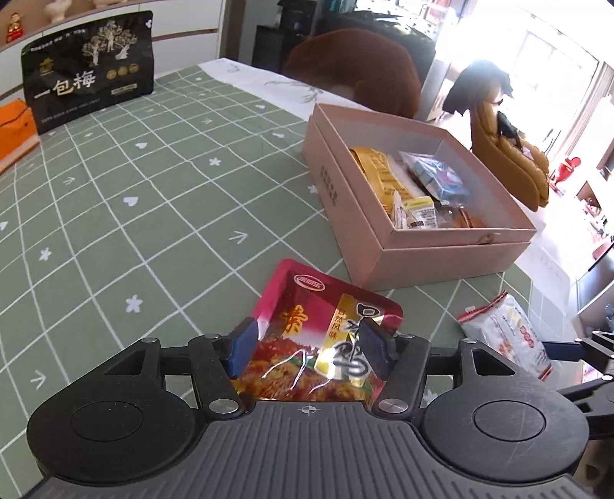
<question>Calculate the distance from the pink box at (384, 245) to the point at (101, 153).</question>
<answer>13.0 inches</answer>
<question>Can you tell how far the pink box at (384, 245) is from the camera?</question>
<answer>7.0 inches</answer>
<question>Depth to the red snack packet at (326, 337), please.</question>
<answer>6.7 inches</answer>
<question>Please tell me the depth of the point at (111, 258) as seen from the camera.</question>
<answer>7.4 inches</answer>
